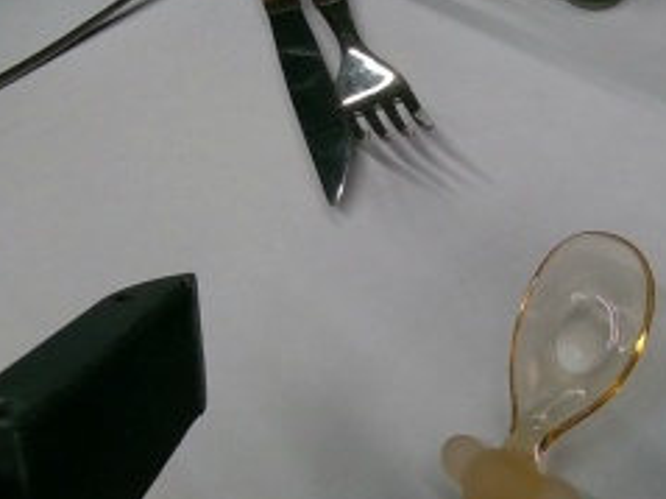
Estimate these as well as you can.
* **pixel (372,34) observed depth:** 0.216 meters
* **straight-line distance pixel (372,34) to pixel (313,408):** 0.138 meters
* **distance from camera to pixel (296,372):** 0.143 meters
* **more distant: pixel (374,372) or pixel (124,188):** Pixel (124,188)
* **estimated 3D distance, pixel (374,372) to pixel (124,188):** 0.106 meters
* **pixel (313,408) depth estimate:** 0.136 meters
* **pixel (179,402) distance to camera:** 0.083 meters
